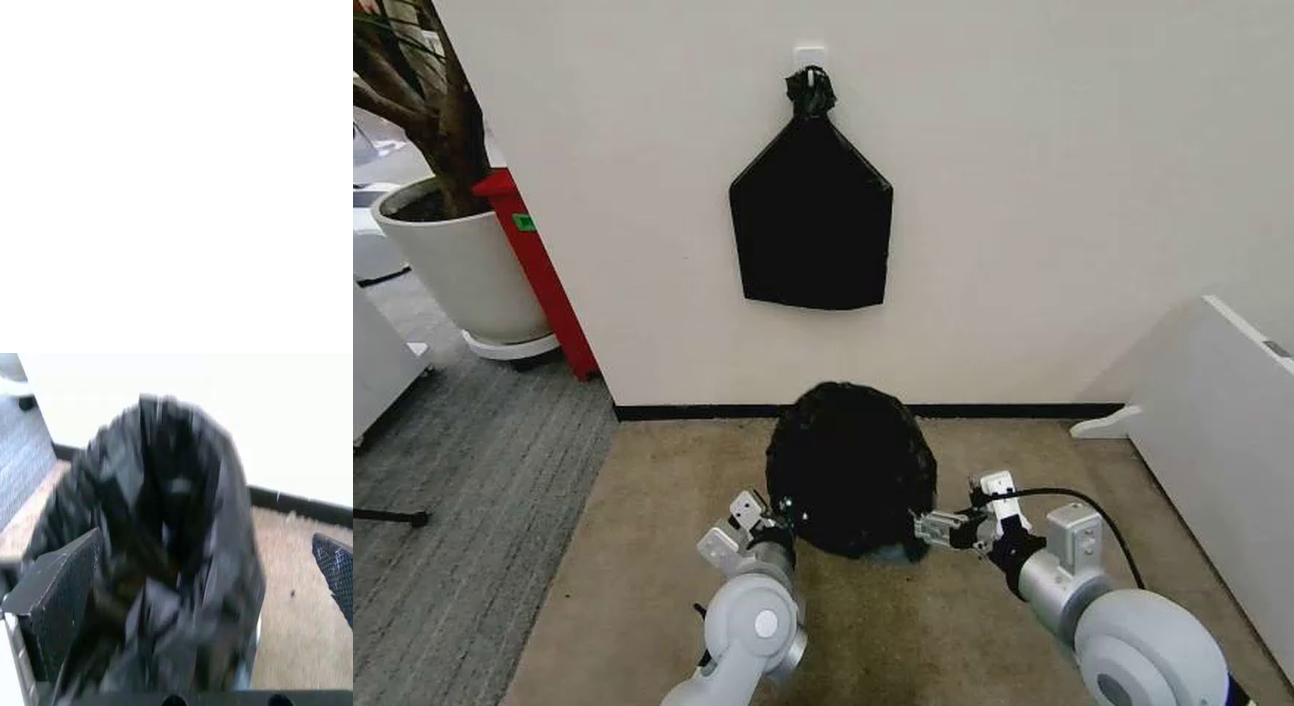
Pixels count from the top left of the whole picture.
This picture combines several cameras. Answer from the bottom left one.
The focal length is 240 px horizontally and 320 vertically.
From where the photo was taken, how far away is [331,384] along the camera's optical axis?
45.0 cm

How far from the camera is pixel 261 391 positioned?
50.9cm

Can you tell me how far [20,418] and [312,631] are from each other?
1.296 m

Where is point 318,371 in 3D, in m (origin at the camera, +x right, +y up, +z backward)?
(0.268, 0.223, -0.447)

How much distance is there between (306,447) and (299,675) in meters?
0.365

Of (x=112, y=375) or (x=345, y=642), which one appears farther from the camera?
(x=112, y=375)

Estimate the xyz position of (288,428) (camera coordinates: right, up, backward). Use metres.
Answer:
(0.249, 0.169, -0.530)

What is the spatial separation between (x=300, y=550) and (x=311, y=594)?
9.6cm

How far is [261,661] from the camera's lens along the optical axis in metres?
0.481

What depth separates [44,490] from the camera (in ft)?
2.715

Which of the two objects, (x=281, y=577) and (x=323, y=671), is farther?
(x=281, y=577)

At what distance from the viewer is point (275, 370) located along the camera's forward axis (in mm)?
477

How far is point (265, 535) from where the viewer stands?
0.642 m

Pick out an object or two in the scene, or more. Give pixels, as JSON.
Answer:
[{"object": "garbage bag", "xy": [166, 544]}]

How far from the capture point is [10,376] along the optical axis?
3.440ft

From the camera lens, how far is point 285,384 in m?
0.482

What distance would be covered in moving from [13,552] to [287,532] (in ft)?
2.546
